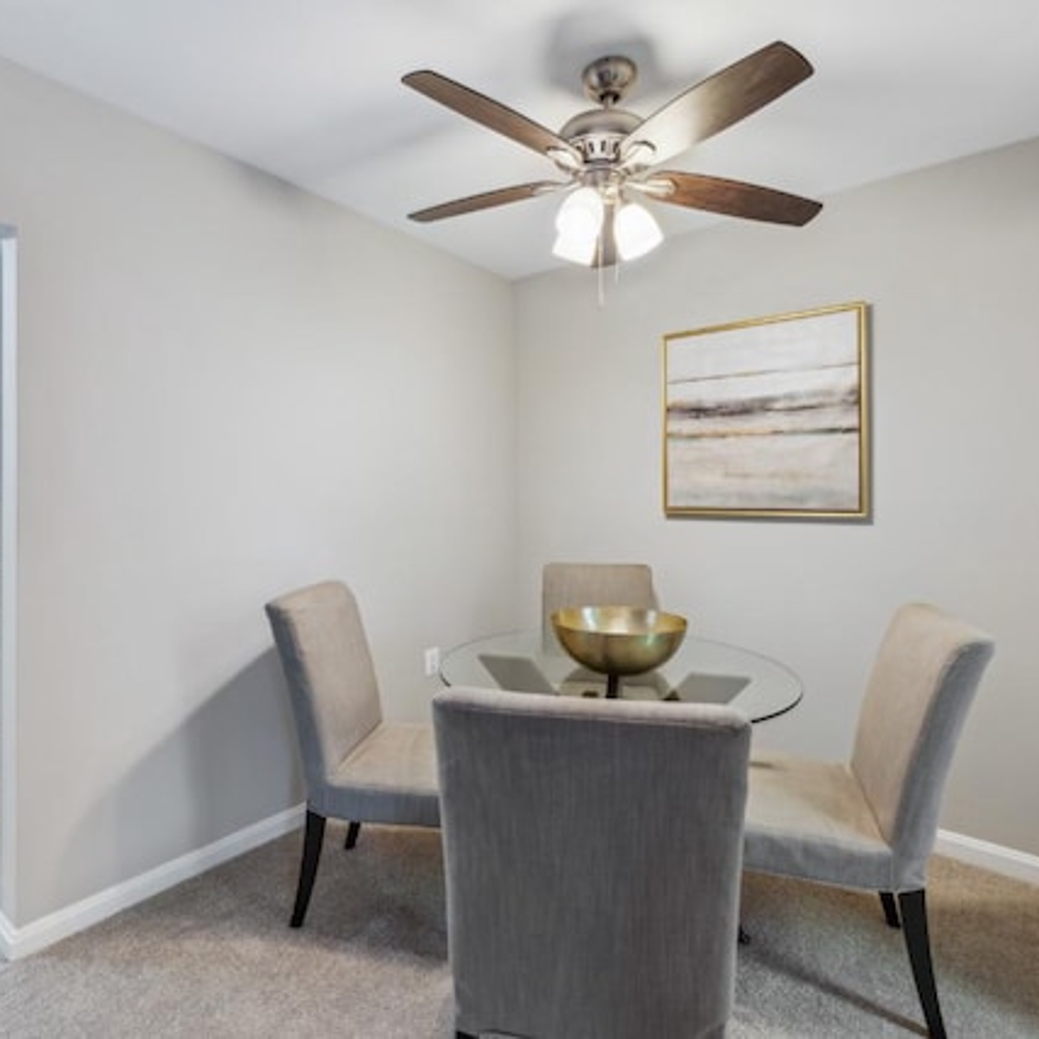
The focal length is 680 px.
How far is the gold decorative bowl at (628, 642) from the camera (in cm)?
176.3
